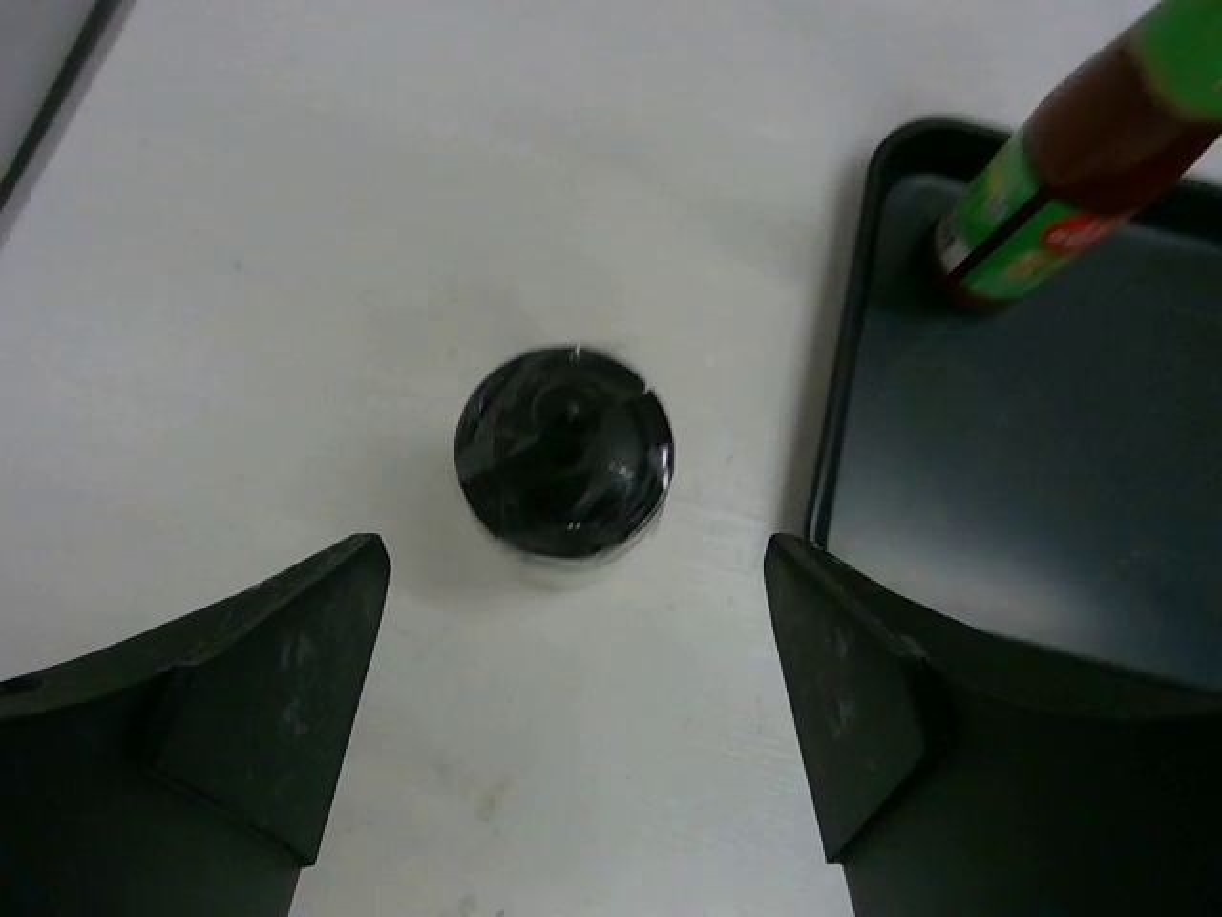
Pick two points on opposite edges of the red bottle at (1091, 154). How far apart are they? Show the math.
Physical size: about 4.9 cm
Opposite edges: (1047, 98), (1135, 209)
Apparent size = sqrt((1135 - 1047)^2 + (209 - 98)^2) = 142 px
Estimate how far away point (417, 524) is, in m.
0.312
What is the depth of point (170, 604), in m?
0.301
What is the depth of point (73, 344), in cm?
32.2
